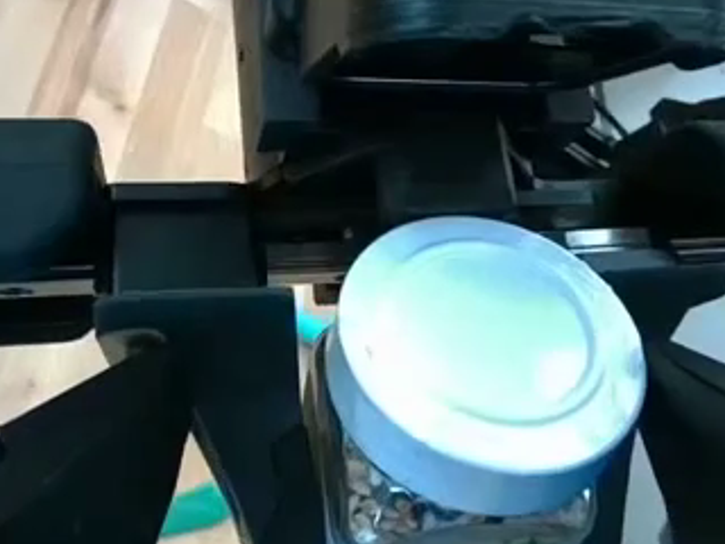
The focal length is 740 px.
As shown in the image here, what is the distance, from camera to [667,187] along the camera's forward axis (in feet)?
0.448

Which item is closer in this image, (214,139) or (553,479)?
(553,479)

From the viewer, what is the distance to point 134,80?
436 mm

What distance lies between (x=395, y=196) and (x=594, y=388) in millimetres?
41

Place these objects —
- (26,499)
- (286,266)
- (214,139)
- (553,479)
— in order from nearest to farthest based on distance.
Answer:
(26,499) → (553,479) → (286,266) → (214,139)

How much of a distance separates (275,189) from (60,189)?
0.035 meters

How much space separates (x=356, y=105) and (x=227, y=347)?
4.2 cm

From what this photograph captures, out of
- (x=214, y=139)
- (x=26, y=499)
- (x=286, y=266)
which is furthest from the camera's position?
(x=214, y=139)

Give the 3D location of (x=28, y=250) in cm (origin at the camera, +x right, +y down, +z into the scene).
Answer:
(-4.3, -0.3, 9.3)

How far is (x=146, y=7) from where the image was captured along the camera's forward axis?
466 millimetres

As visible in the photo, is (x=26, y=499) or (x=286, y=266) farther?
(x=286, y=266)

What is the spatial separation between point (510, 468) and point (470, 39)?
4.9 cm

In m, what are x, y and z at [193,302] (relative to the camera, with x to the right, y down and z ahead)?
(-0.023, 0.004, 0.101)

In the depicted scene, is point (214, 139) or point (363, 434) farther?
point (214, 139)

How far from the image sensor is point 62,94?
0.399 m

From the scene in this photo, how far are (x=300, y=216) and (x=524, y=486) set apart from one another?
5.4 centimetres

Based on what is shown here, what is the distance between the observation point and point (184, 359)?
0.335ft

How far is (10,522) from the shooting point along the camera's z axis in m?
0.061

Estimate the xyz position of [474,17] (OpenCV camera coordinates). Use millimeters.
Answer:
(12, -28, 80)

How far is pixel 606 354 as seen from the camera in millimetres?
98

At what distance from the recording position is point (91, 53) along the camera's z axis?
0.425 m

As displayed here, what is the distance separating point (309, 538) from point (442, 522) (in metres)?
0.025

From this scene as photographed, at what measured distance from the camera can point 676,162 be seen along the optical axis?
13.5cm
